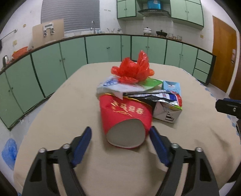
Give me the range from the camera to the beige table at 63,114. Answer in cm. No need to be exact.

around 17 cm

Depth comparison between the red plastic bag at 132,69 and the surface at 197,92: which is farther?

the surface at 197,92

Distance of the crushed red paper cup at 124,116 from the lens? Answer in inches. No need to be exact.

around 4 in

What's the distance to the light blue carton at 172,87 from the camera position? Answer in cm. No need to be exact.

around 20 cm

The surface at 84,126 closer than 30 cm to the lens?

yes

